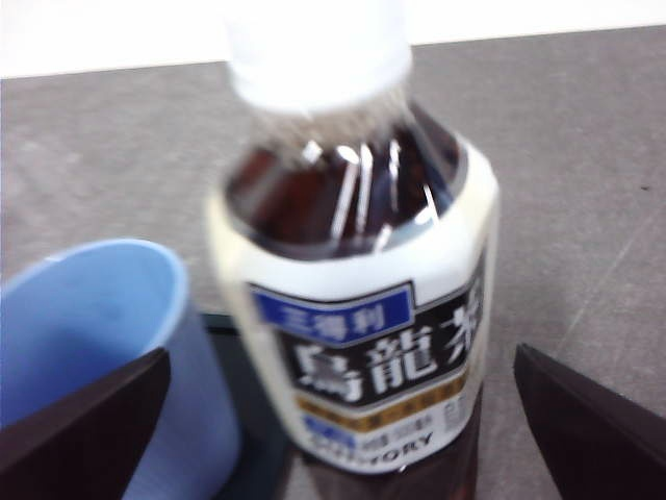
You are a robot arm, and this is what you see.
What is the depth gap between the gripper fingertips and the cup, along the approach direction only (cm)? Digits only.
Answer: 7.8
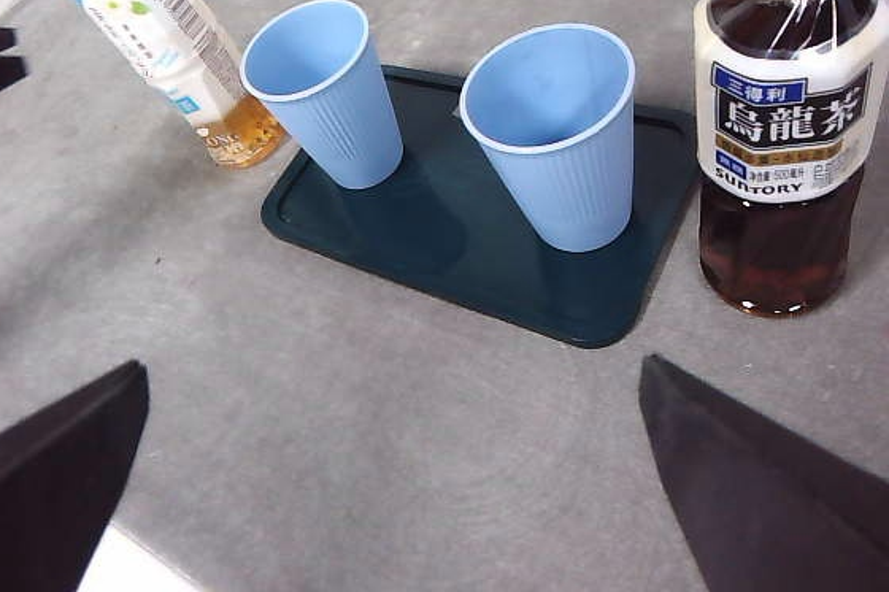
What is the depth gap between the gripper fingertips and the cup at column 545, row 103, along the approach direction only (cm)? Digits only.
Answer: 28.5
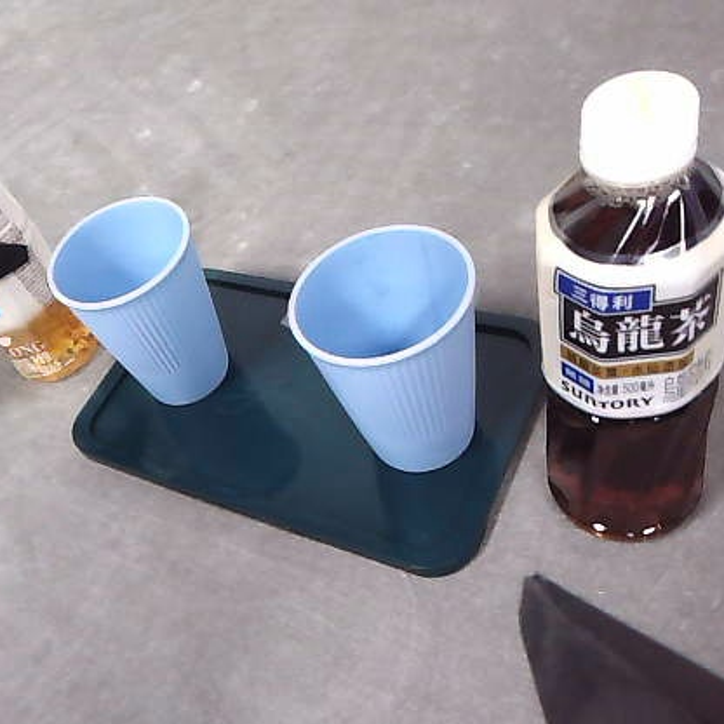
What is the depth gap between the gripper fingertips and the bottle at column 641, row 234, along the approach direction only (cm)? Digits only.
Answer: 13.1
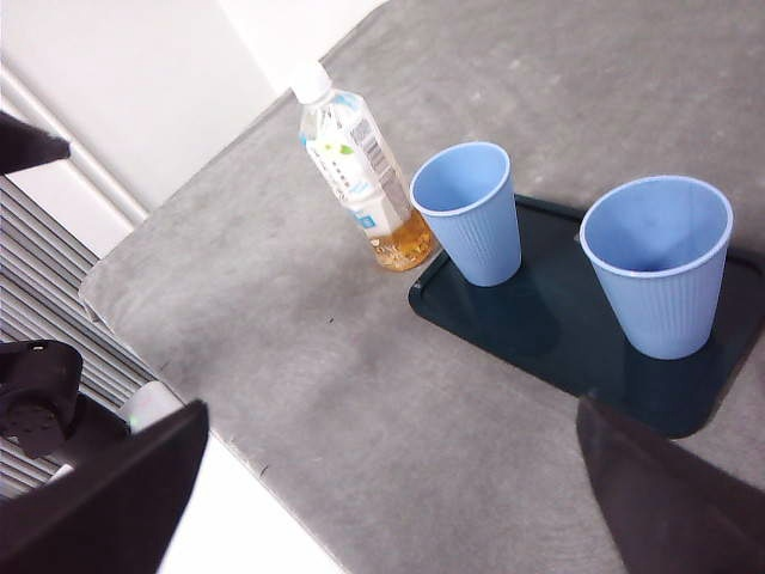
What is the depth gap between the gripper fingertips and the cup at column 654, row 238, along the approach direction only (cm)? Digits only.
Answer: 25.7
